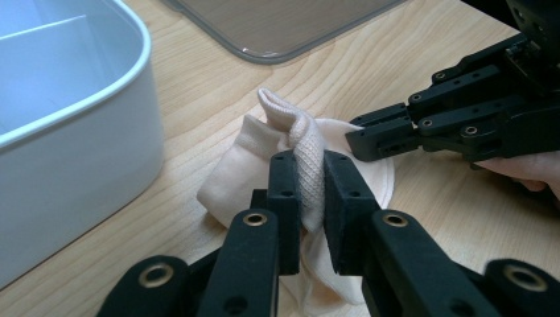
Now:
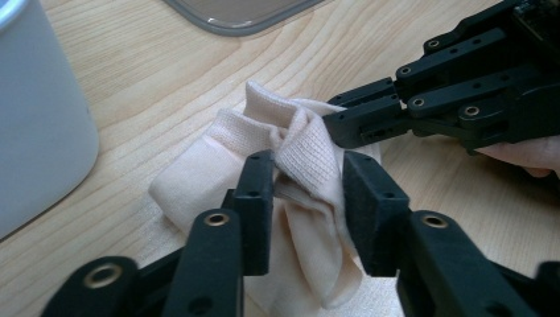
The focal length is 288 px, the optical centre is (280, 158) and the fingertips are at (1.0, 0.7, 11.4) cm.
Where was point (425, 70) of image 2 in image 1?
[433, 97]
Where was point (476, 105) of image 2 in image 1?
[474, 125]
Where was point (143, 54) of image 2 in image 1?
[192, 80]
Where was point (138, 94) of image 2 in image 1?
[190, 113]
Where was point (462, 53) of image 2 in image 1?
[464, 84]
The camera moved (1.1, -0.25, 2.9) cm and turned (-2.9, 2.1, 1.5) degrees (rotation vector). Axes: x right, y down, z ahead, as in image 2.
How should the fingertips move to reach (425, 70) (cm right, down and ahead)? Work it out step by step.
In image 1: (433, 97)
Lens distortion: small
Without the rotation = (433, 97) rotated by (2.9, -2.1, -1.5) degrees = (420, 79)
Parallax in y = 79 - 70 = 9 px, too small to triangulate
Depth ≈ 14.4 cm
Right of the camera ≈ 7.4 cm
Down from the camera ≈ -4.5 cm
Offset = (right, down, depth) - fingertips = (7.4, -4.5, 14.4) - (1.0, 0.7, 11.4) = (6.4, -5.2, 3.0) cm
Between the fingers? no
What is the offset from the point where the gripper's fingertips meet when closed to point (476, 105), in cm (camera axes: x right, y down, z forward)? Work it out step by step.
In image 1: (474, 125)
Lens distortion: small
Without the rotation = (474, 125) rotated by (2.9, -2.1, -1.5) degrees = (459, 106)
Parallax in x = 459 - 476 = -17 px
Pixels from centre = 459 - 280 = 179 px
Depth = (focal length × move right - pixels from centre × move ahead) / parallax = (288 × 1.1 - 179 × 2.9) / (-17) = (316.8 - 519.1) / (-17) = -202.3 / (-17) = 11.9 cm
Right of the camera = (x - centre x) × depth / focal length = (476 - 280) × 11.9 / 288 = 8.1 cm
Down from the camera = (y - centre y) × depth / focal length = (105 - 158) × 11.9 / 288 = -2.2 cm
Offset = (right, down, depth) - fingertips = (8.1, -2.2, 11.9) - (1.0, 0.7, 11.4) = (7.1, -2.9, 0.5) cm
Between the fingers? no
